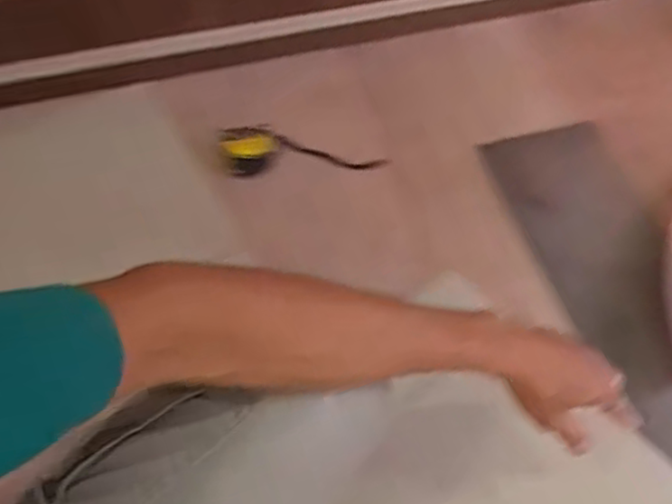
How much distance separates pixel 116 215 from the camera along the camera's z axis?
1162 mm

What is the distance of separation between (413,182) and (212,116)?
1.307ft

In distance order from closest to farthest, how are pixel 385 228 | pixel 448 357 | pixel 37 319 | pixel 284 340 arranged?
pixel 37 319, pixel 284 340, pixel 448 357, pixel 385 228

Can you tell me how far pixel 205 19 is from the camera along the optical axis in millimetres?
1224

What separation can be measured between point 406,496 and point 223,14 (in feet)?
2.939

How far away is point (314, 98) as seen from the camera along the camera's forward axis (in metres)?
1.181

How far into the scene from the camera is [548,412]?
51.9 cm

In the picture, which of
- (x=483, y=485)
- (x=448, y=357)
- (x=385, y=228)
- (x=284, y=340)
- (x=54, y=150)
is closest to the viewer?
(x=284, y=340)

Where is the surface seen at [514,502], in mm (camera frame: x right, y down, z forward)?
(182, 256, 706)

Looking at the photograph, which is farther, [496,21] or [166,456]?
[496,21]

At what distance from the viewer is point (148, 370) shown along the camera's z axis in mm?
367

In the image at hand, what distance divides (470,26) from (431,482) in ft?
2.707

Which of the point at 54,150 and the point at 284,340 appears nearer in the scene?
the point at 284,340

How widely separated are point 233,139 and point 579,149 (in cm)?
51.6

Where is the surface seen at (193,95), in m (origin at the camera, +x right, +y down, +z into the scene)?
(-0.240, -0.265, 1.144)

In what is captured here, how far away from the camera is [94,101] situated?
3.631 ft

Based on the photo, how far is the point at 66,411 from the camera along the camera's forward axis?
313 mm

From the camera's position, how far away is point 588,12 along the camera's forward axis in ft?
3.921

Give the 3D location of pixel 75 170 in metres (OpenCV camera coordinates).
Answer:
(-0.434, -0.137, 1.133)

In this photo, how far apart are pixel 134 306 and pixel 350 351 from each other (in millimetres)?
139

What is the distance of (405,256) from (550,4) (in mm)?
586

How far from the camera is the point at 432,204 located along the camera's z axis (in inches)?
38.56

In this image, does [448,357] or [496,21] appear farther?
[496,21]
